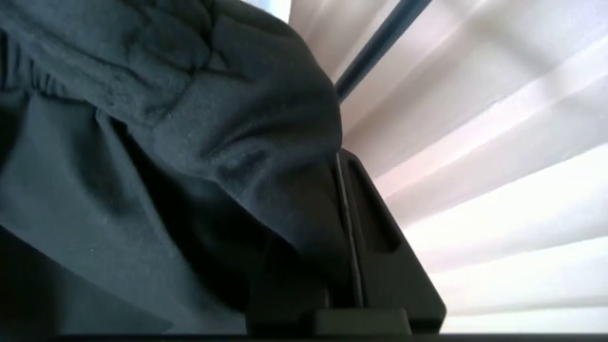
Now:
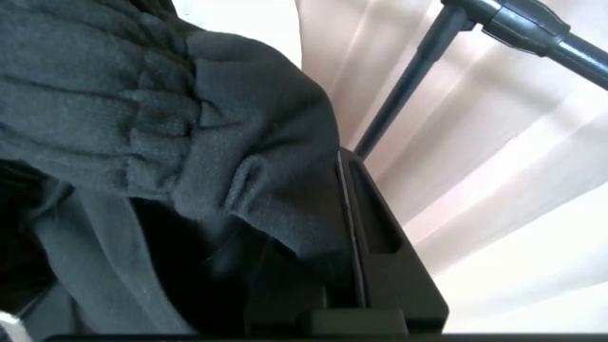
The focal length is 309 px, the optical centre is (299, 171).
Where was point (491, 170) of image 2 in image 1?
[468, 134]
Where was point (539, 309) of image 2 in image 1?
[484, 273]
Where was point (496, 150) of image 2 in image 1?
[478, 113]
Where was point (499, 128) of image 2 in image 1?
[485, 89]
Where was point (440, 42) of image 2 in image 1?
out of view
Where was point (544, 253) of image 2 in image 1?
[502, 221]
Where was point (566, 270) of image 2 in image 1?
[518, 239]
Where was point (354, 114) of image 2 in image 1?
[334, 57]
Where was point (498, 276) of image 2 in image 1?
[453, 241]
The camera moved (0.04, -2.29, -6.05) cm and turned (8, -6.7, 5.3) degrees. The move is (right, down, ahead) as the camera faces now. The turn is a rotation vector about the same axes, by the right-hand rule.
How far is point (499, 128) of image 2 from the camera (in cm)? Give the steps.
In image 1: (485, 89)
Lens distortion: small
With the camera's turn undone = (485, 89) rotated by (-8, 6.7, -5.3) degrees = (524, 110)
Parallax in x = 524 - 499 = 25 px
Pixels from centre = 524 - 299 = 225 px
Depth = (focal length * move right - pixels from centre * move ahead) / parallax = (309 * 0.04 - 225 * (-6.05)) / 25 = (12.36 - (-1361.25)) / 25 = 1373.61 / 25 = 54.9 cm
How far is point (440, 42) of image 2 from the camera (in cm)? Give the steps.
In image 1: out of view, so can't triangulate
Estimated depth ~ 26.9 cm
